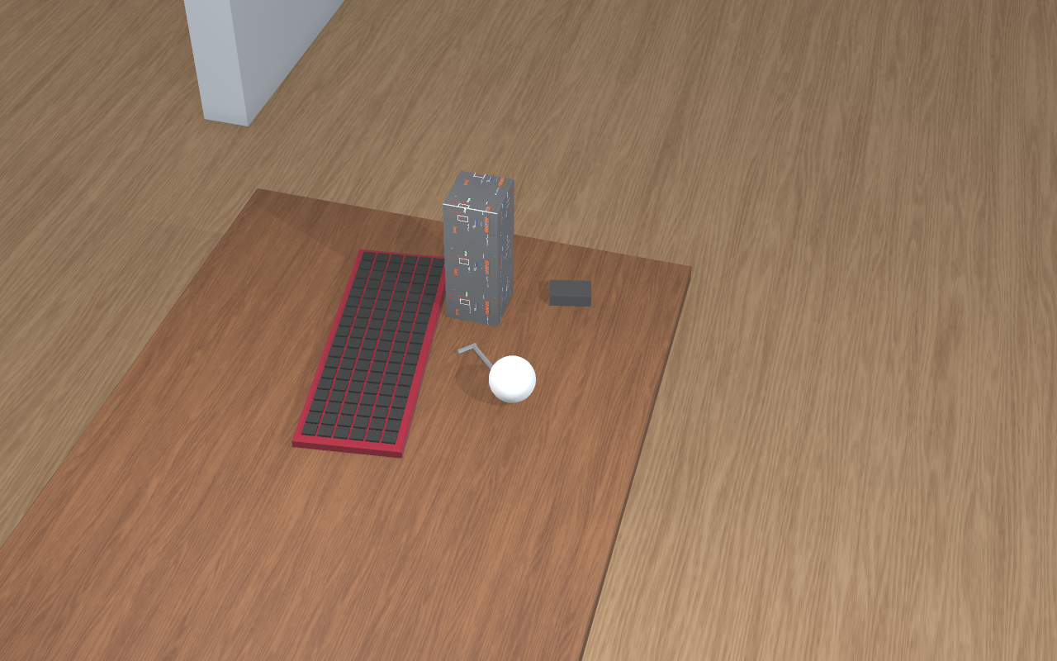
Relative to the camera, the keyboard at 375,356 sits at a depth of 167 cm.
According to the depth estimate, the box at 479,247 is 166 cm from the camera.
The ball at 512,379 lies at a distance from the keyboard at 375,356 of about 19 cm.
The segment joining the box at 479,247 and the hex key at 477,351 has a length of 13 cm.
